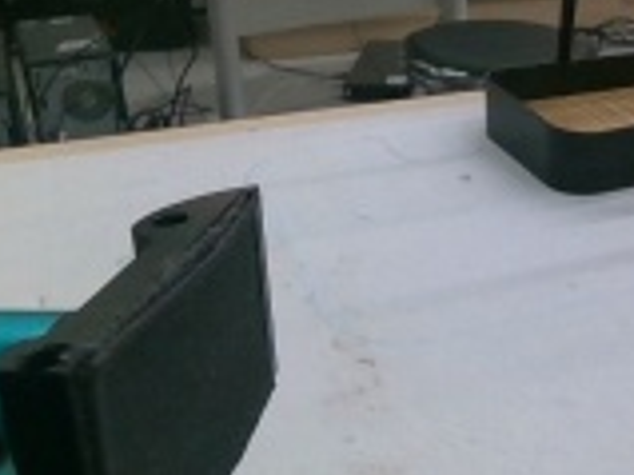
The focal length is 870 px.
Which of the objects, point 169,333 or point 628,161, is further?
point 628,161

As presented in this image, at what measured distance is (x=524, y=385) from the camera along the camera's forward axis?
0.268 m

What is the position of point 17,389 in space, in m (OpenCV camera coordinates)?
(-0.021, 0.011, 0.071)

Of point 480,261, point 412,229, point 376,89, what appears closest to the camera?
point 480,261

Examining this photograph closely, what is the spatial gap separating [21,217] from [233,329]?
32.9 cm

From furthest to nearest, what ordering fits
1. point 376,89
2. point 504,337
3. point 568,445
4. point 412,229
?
1. point 376,89
2. point 412,229
3. point 504,337
4. point 568,445

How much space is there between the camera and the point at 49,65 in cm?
167.3

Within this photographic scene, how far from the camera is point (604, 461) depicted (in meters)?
0.235

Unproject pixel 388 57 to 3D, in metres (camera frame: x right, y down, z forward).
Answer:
(0.217, -0.534, 2.580)

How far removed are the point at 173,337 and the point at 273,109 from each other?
7.672 ft

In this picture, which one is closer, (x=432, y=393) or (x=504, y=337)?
(x=432, y=393)

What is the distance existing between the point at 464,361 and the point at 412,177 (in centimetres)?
14.6

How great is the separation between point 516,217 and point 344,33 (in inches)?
96.92

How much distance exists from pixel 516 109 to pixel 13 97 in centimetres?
129.2

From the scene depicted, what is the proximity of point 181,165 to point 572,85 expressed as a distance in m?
0.209

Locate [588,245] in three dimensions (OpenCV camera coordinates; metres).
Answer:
(0.110, 0.004, 0.340)

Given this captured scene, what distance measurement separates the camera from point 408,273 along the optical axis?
0.334 metres

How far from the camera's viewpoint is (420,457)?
0.247 m

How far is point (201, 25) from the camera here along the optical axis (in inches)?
108.29

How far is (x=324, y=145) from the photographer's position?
0.451 meters

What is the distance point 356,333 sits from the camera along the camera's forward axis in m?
0.303

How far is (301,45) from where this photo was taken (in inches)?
107.92

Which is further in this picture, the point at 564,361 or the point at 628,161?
the point at 628,161
